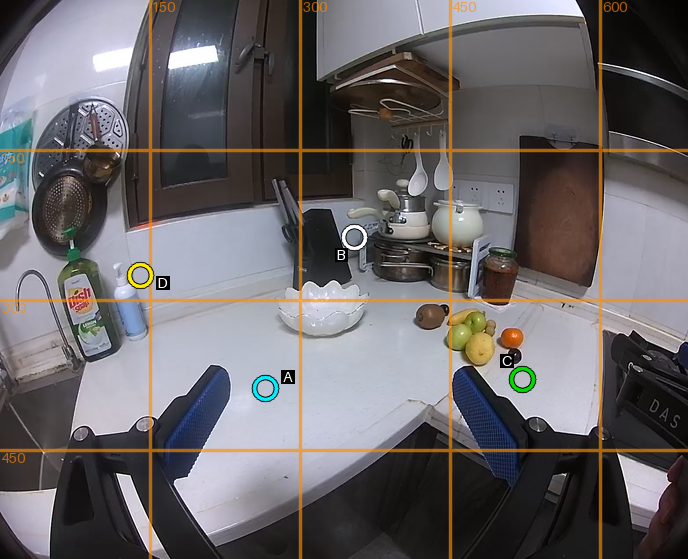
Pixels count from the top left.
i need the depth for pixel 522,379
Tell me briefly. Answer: Roughly 366 mm.
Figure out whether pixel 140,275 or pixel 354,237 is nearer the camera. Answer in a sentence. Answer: The closer one is pixel 140,275.
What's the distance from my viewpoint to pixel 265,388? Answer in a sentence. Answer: The camera is 385 mm from pixel 265,388.
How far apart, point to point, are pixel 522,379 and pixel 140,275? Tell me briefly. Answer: 851 mm or so.
